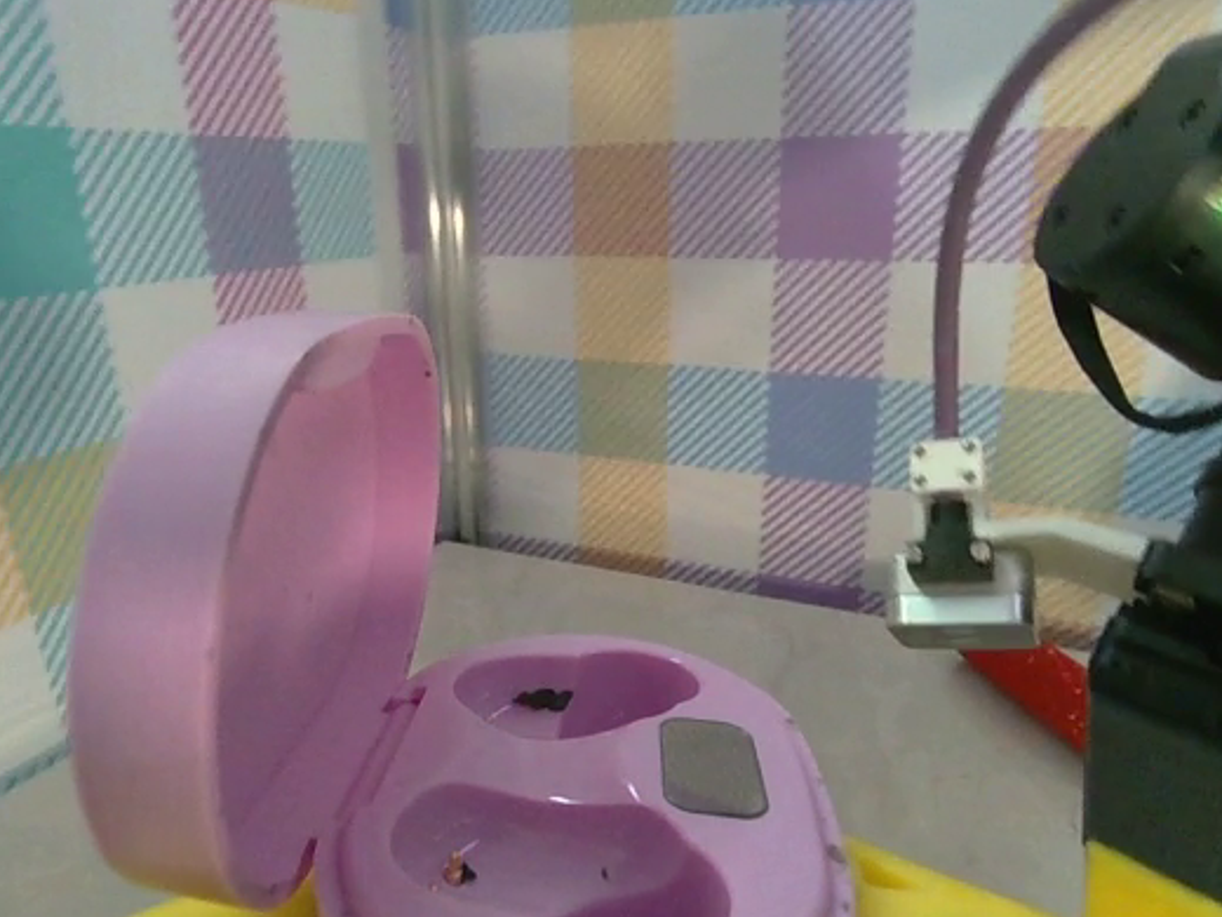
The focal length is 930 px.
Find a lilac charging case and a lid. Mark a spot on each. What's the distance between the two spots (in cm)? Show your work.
Lilac charging case: pixel (562, 840), depth ~ 7.3 cm
Lid: pixel (177, 659), depth ~ 5.3 cm
Offset in the image plane ~ 2.8 cm
Depth offset = 7.3 - 5.3 = 2.0 cm
Distance = sqrt(offset in the image plane**2 + depth offset**2) = sqrt(2.8**2 + 2.0**2) = 3.4 cm
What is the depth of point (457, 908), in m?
0.063
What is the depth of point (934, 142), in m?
0.648
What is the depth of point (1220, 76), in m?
0.211
